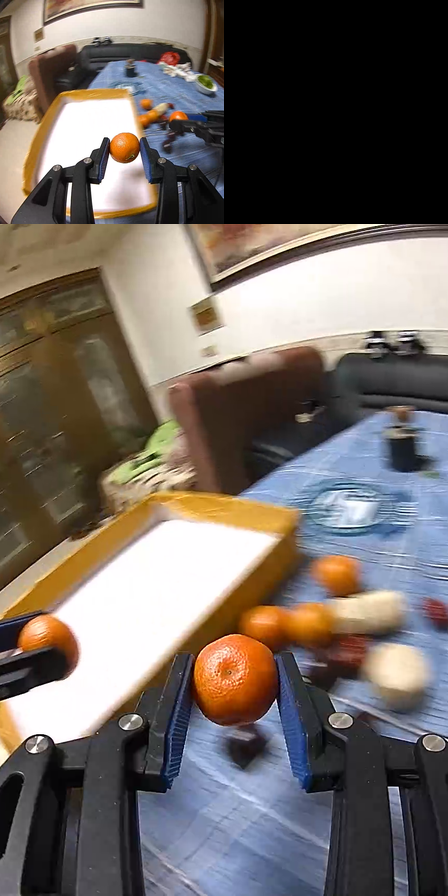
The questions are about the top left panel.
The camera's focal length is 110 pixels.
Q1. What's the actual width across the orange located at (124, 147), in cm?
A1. Approximately 3.2 cm.

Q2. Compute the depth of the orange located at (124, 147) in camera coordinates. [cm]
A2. Around 10.2 cm.

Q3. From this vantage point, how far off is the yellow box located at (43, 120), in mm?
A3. I'd say 207 mm.

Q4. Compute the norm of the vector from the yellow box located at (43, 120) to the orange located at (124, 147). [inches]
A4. ~8.9 in

